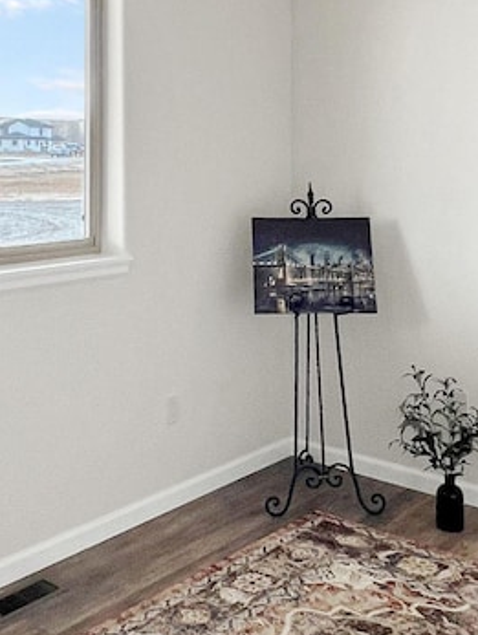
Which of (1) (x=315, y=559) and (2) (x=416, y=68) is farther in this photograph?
(2) (x=416, y=68)

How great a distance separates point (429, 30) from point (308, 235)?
961 millimetres

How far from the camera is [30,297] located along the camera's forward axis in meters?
3.58

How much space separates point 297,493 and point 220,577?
3.33 feet

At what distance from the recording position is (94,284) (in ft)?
12.6

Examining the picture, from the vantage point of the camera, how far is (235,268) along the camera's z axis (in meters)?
4.60

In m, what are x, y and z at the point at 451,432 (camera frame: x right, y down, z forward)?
(0.90, 0.50, 4.36)

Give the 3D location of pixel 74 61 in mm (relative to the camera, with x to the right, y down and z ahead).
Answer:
(-611, -930, 3858)

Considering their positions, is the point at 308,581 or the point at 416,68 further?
the point at 416,68

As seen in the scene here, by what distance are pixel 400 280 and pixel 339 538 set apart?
126cm

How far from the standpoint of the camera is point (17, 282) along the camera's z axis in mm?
3513

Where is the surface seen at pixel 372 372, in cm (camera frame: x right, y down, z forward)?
(62, 26, 479)

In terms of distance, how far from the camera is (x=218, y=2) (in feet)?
14.4

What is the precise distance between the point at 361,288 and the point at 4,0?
182cm

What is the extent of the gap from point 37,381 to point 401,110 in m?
2.03

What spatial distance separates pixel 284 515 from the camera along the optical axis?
428 cm

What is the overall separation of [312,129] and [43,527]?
2.27 m

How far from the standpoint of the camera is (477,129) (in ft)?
14.3

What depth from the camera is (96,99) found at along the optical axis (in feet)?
12.9

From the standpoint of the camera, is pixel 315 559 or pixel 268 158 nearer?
pixel 315 559

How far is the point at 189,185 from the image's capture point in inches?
169
